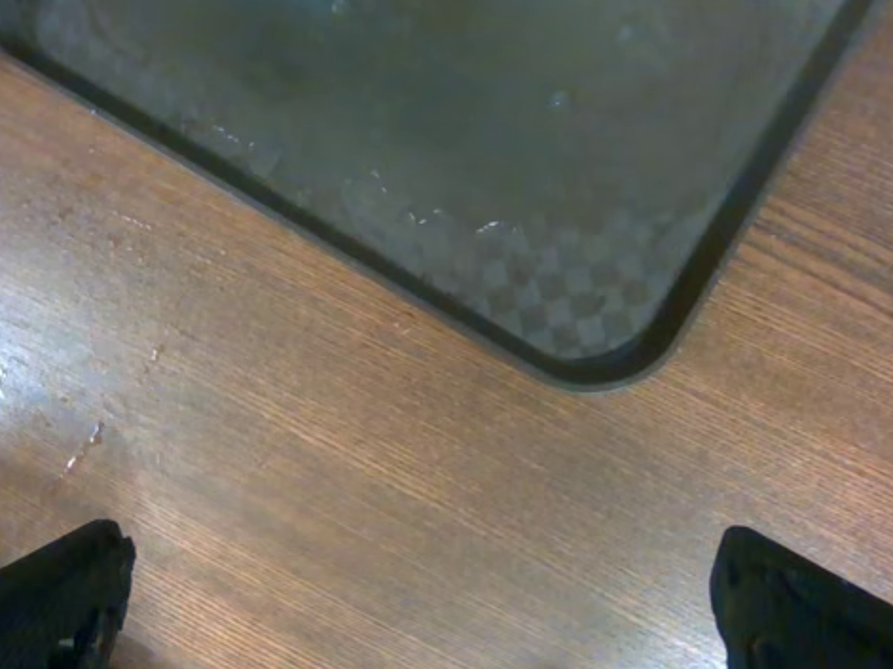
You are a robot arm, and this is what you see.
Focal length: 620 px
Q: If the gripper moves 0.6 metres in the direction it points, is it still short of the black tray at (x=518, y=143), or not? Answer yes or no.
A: no
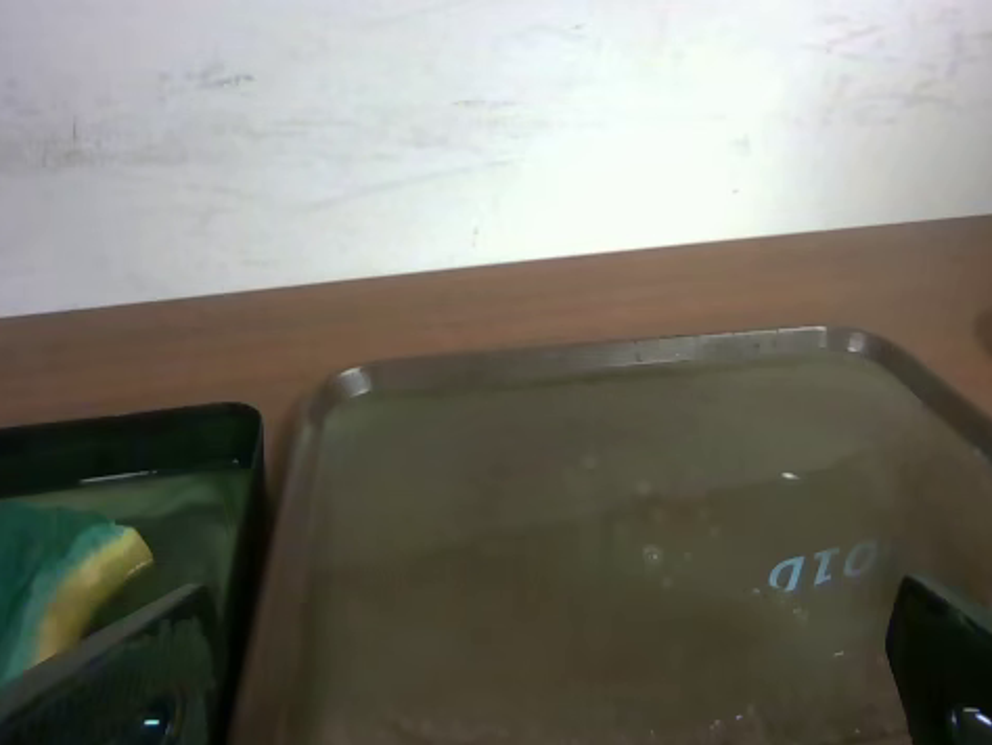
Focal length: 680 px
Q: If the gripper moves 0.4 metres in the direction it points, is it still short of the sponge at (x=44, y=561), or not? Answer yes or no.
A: no
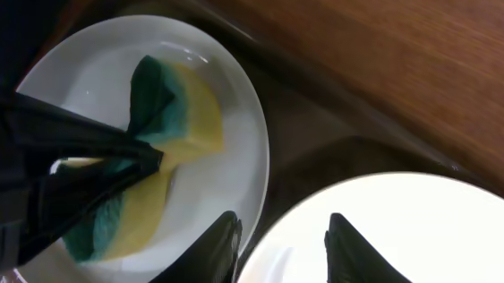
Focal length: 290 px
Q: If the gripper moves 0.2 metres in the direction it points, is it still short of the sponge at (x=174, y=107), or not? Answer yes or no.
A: no
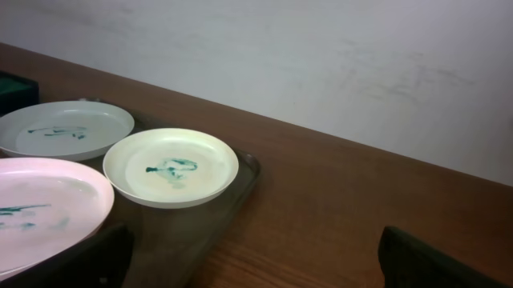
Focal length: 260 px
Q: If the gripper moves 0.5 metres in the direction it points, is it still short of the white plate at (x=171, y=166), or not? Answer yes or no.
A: no
